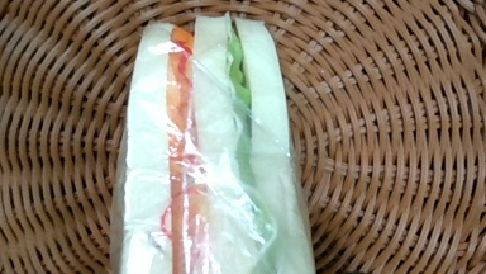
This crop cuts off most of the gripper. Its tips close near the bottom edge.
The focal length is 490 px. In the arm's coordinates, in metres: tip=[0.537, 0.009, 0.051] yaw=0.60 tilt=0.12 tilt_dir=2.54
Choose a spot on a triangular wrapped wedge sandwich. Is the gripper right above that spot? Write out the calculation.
Triangular wrapped wedge sandwich: pixel (209, 231)
Spot straight below the gripper: (226, 267)
Gap right in the image: about -0.001 m
Gap up in the image: about 0.022 m
Image right, in the arm's axes = (cos(yaw), sin(yaw)) = (cos(0.60), sin(0.60)) = (0.825, 0.565)
Image up, in the arm's axes = (-sin(yaw), cos(yaw)) = (-0.565, 0.825)
Move = gap right * image right + gap up * image up = -0.001 * (0.825, 0.565) + 0.022 * (-0.565, 0.825) = (-0.013, 0.018) m
New position = tip + move = (0.537, 0.009) + (-0.013, 0.018) = (0.524, 0.027) m
Distance to move = sqrt((-0.013)^2 + 0.018^2) = 0.022 m
Lined up (within 0.02 m)? 0.022 >= 0.02, so no
